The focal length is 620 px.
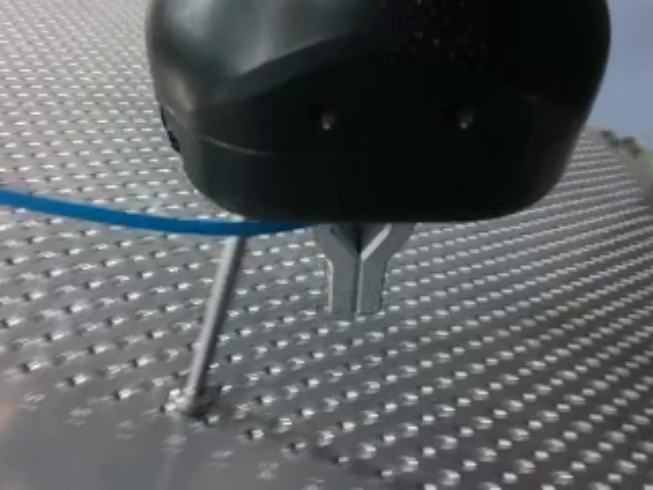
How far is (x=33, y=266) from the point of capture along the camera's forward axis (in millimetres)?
308

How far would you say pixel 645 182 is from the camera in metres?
0.702

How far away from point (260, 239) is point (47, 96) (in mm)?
207

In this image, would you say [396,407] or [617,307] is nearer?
[396,407]

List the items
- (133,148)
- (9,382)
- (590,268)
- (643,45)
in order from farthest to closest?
(643,45) > (590,268) > (133,148) > (9,382)

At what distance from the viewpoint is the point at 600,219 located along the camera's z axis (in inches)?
22.84

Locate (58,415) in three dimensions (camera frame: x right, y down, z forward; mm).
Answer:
(-108, 68, 245)

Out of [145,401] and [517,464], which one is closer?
[145,401]

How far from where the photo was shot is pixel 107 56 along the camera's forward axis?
552mm

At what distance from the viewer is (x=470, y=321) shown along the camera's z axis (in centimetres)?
38.7

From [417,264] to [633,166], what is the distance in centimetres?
44.9

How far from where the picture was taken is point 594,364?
0.389 meters

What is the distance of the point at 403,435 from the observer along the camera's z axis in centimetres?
29.3

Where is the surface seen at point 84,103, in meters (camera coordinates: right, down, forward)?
(-0.182, -0.107, 0.467)

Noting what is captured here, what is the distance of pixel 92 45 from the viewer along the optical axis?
1.837ft

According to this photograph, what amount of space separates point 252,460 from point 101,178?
21.8cm

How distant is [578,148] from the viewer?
0.731 m

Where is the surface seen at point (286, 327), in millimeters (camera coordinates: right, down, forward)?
(-21, 44, 330)

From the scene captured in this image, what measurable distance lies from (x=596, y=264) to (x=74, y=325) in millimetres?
396

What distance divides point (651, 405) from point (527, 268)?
0.128 metres

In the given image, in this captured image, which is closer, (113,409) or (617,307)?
(113,409)

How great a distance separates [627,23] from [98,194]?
99.5cm

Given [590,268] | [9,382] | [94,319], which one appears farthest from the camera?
[590,268]
